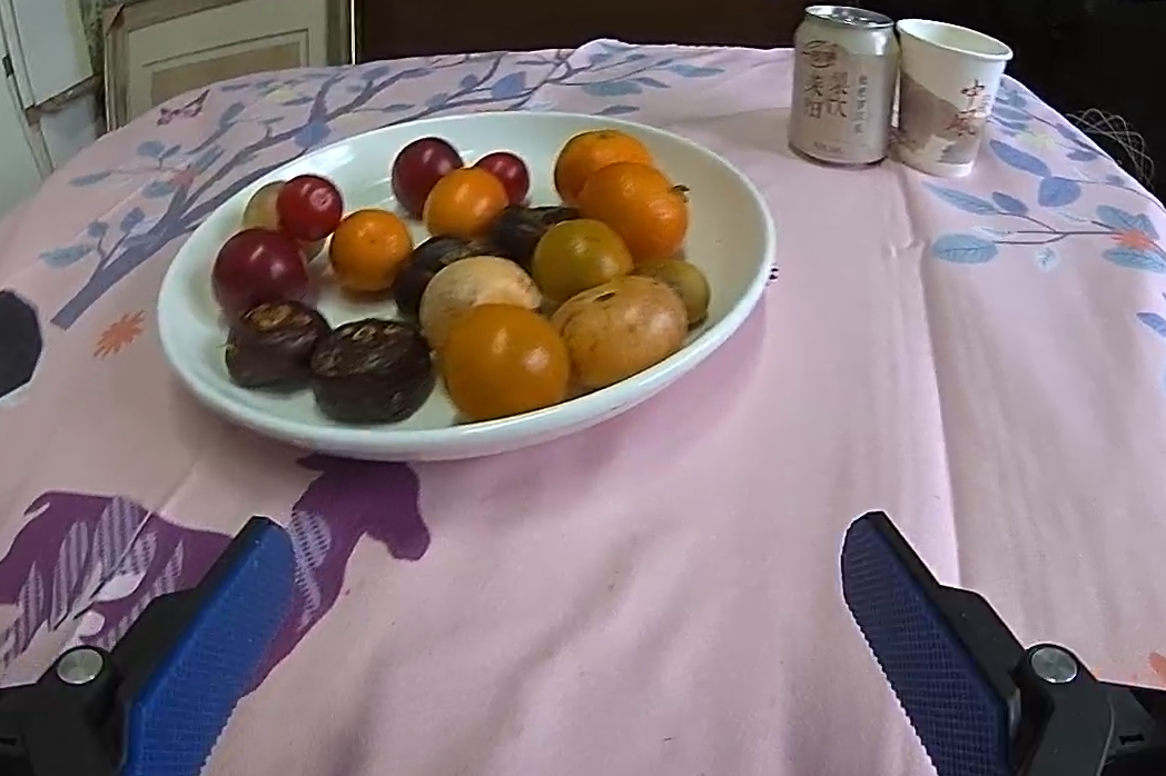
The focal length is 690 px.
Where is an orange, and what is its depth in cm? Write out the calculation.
Pixel: (507, 360)
Opposite edges: (440, 373), (564, 344)
Span in pixels = √((564 - 440)² + (373 - 344)²) = 127 px
Actual span ≈ 3.6 cm
Depth = focal length × actual span / span in pixels = 690 × 3.6 / 127 = 19.6 cm
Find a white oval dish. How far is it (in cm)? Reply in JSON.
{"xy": [730, 240], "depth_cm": 27.9}
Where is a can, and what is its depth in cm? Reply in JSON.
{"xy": [847, 50], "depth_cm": 34.2}
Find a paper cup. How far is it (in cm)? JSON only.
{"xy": [952, 70], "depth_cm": 32.1}
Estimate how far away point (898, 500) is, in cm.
19.0
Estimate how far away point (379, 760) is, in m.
0.138
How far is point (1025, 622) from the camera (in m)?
0.146
